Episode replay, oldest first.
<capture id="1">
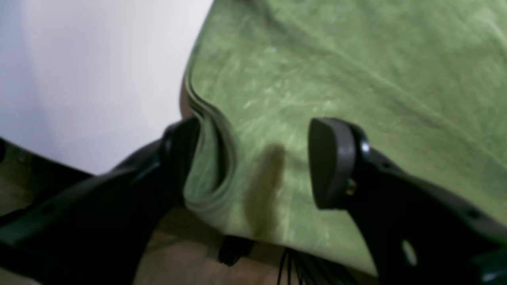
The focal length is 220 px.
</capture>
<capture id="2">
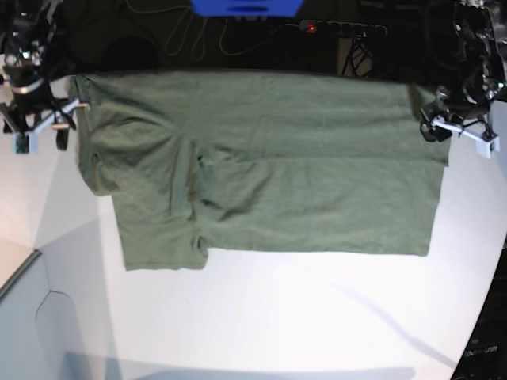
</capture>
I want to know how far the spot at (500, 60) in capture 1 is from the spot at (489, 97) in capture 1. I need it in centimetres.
3.4
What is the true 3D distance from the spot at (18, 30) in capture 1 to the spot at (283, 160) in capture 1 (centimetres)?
17.6
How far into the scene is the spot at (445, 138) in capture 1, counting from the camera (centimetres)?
18.8
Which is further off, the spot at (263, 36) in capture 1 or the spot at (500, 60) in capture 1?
spot at (500, 60) in capture 1
